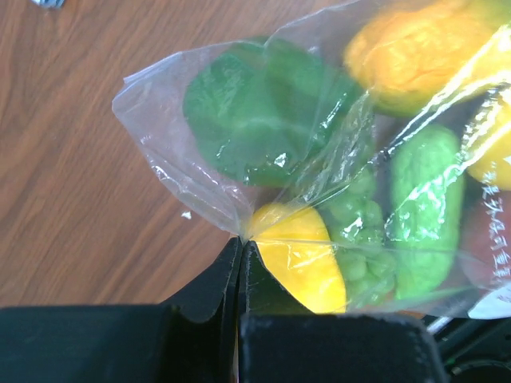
Q: Sweeping sideways from the photo's centre, which direction gets you to the bag seen at (341, 140) before you hit the edge, left or right?
A: Right
Q: If y grows downward from the top of the photo, does the yellow fruit seen at (291, 239) have a smaller y than the green pepper seen at (267, 105)?
A: No
